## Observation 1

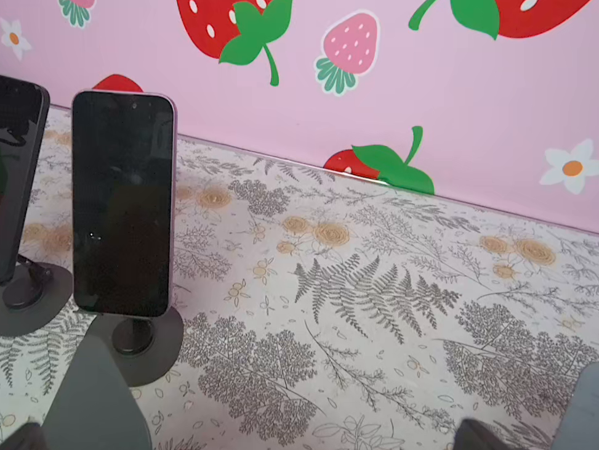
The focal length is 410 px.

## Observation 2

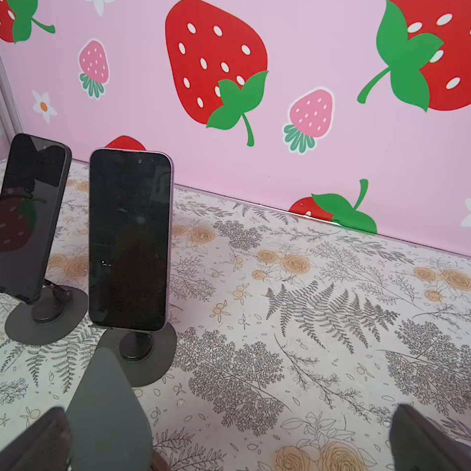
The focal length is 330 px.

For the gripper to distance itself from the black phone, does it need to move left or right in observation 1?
Right
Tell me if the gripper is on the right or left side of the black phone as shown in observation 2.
Right
